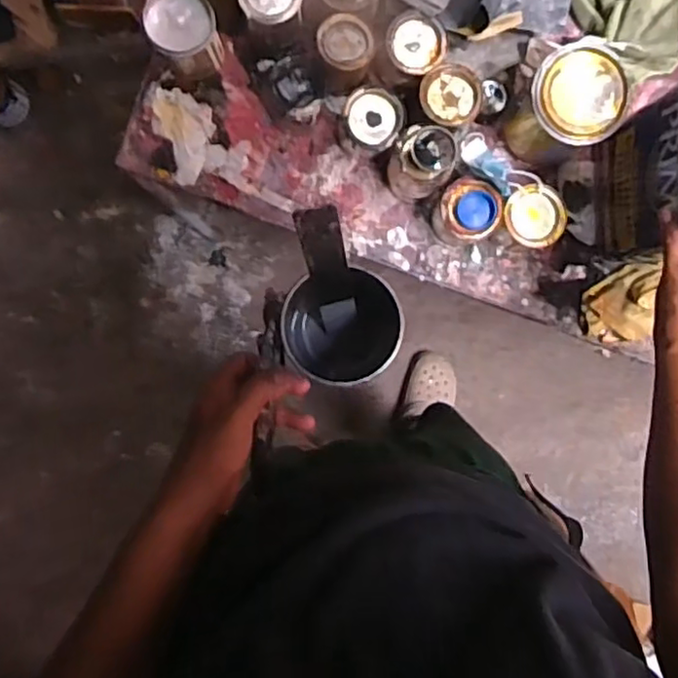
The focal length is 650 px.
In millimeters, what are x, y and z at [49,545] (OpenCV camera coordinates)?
(-718, 510, 1598)

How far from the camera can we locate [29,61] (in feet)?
4.540

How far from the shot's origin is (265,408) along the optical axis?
1.607 feet

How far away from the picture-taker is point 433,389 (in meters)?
1.459

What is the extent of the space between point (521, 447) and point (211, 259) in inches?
33.79

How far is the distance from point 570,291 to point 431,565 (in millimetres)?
512

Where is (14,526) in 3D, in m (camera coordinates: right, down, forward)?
(-0.794, 0.459, 1.578)

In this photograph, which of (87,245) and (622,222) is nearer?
(622,222)

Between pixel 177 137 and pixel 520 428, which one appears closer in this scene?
pixel 177 137

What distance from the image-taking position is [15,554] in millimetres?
1571

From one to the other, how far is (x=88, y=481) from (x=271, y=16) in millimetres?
1244

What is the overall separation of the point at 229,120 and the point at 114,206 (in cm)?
82.2

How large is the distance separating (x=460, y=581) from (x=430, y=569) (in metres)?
0.019

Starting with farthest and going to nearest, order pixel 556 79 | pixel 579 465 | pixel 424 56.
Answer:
1. pixel 579 465
2. pixel 424 56
3. pixel 556 79

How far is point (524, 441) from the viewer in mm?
1547

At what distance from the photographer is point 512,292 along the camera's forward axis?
0.822 m

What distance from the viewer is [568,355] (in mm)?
1454

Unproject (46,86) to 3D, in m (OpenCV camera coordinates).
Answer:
(-0.663, -0.572, 1.460)

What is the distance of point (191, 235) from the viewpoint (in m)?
1.485

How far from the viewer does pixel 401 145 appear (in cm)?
74.2

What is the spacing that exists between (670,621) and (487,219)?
45.7 cm

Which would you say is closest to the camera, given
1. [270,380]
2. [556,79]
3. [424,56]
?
[270,380]

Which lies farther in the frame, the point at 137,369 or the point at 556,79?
the point at 137,369
